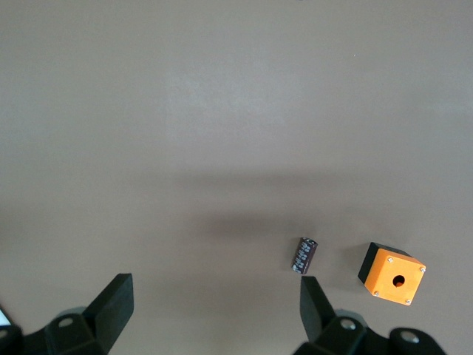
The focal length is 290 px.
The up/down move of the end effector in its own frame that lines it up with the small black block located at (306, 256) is 12 cm down.
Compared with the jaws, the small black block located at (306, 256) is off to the right.
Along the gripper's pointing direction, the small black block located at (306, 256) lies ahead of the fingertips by 34 cm.
